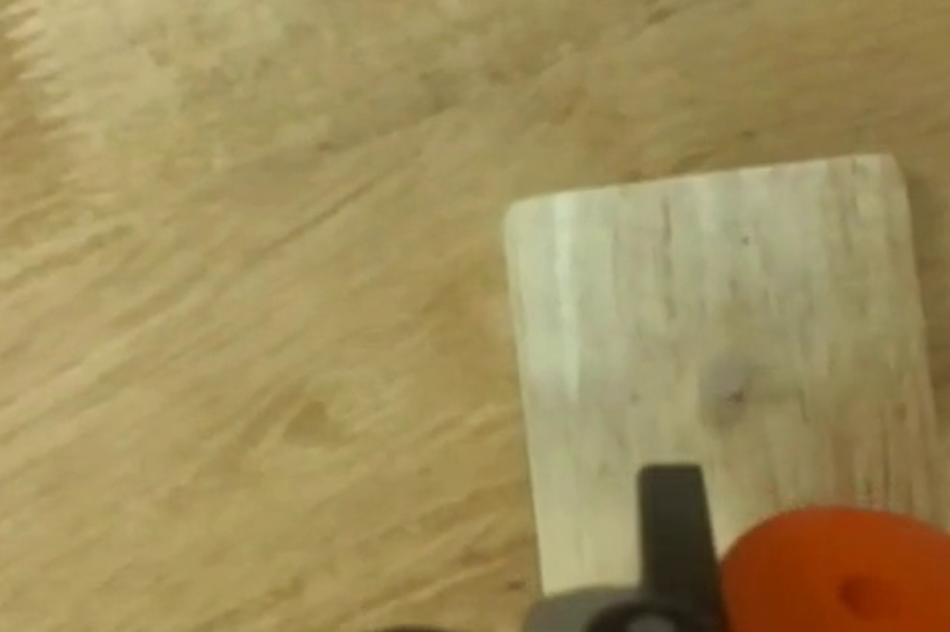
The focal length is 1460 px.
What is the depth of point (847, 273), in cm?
19.6
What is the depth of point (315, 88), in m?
0.208
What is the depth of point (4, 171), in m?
0.209
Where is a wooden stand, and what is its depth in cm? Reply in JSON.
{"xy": [716, 326], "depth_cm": 19.5}
